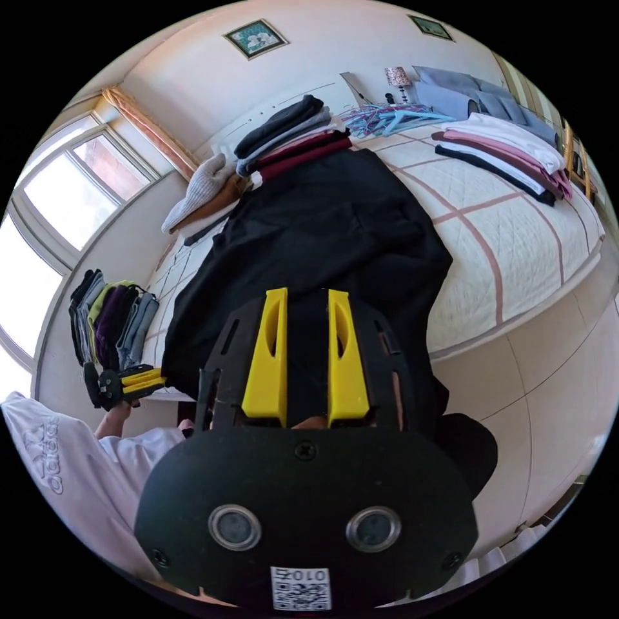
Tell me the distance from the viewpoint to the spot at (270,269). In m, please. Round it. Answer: 0.27 metres
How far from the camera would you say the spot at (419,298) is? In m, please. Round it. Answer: 0.17 metres
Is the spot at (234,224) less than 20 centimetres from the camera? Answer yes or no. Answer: no
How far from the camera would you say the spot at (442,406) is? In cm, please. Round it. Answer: 17 centimetres
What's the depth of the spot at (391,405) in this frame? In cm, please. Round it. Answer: 6 centimetres
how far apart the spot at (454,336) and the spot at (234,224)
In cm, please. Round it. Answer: 54 centimetres
